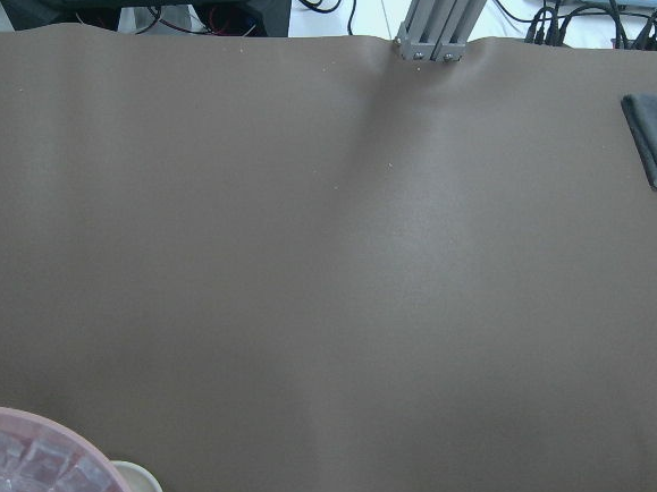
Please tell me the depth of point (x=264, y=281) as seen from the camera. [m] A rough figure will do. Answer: 0.43 m
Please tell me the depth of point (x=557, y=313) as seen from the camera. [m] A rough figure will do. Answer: 0.45 m
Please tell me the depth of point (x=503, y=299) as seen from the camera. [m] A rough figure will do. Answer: 0.45 m
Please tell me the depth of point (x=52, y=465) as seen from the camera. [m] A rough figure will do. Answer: 0.30 m
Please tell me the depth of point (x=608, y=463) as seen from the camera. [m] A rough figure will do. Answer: 0.41 m
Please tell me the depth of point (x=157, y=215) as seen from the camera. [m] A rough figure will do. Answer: 0.44 m
